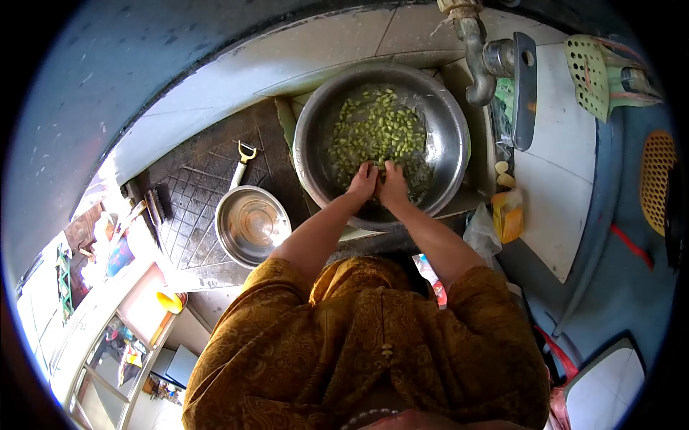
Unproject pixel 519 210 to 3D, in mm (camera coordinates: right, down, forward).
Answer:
(422, -22, 419)

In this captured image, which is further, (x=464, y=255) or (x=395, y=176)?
(x=395, y=176)

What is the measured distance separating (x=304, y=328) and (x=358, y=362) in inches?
2.88

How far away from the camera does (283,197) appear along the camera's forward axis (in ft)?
1.816

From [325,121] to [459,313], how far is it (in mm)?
472

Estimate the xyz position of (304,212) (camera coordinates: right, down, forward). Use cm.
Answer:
(-10.8, -1.9, 56.3)

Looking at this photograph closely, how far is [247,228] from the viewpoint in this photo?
583mm

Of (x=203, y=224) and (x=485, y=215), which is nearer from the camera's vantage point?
(x=485, y=215)

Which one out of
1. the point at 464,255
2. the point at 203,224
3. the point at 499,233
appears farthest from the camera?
the point at 203,224

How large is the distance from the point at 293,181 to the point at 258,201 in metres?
0.110

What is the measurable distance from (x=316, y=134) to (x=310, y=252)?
278mm

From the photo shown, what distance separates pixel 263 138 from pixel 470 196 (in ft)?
2.080

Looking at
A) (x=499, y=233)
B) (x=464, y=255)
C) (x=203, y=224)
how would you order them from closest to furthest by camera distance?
(x=464, y=255) → (x=499, y=233) → (x=203, y=224)

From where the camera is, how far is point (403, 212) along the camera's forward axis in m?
0.447

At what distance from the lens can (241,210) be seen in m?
0.561

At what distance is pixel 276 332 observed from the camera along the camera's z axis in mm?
190

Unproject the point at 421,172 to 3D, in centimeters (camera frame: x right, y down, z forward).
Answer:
(19.8, -12.3, 55.0)

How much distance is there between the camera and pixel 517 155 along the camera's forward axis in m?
0.430

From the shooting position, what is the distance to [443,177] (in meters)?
0.507

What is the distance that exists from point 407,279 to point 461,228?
228mm

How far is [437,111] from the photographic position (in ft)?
1.449

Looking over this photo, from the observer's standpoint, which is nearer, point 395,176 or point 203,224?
point 395,176

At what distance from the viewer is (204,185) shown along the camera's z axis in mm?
556
